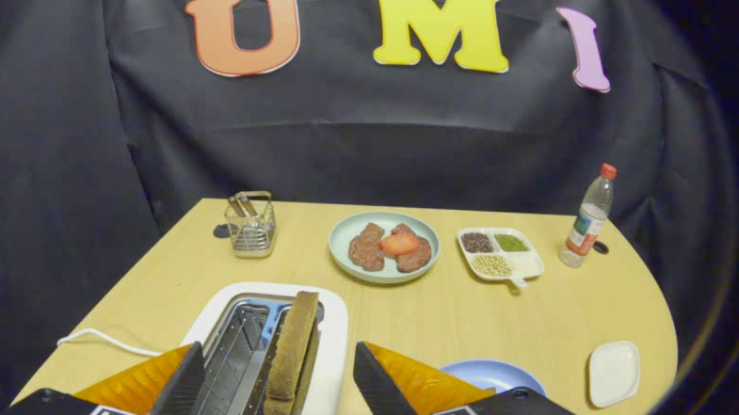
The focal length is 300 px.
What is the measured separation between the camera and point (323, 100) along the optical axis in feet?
2.252

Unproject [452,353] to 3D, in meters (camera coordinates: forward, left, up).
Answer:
(0.352, -0.125, -0.217)

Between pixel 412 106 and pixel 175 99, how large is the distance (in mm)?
611

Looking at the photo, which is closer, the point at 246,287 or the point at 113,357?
the point at 246,287

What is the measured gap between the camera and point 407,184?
79.5 cm

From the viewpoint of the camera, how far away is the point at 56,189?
42.5 centimetres

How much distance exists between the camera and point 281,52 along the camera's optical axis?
0.620 metres

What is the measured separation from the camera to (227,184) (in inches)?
30.71

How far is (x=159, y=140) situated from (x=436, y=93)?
0.759 meters

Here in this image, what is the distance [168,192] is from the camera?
0.765 meters

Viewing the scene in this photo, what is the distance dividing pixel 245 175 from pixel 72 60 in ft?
2.105

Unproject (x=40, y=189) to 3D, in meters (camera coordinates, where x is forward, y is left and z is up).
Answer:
(0.376, 0.739, 0.061)

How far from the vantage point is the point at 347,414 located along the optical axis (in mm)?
259

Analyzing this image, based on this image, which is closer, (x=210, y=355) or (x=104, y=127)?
(x=210, y=355)

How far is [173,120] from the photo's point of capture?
65.8cm

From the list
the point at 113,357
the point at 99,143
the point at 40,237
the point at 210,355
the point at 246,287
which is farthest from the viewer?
the point at 99,143

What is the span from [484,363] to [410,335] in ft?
0.394
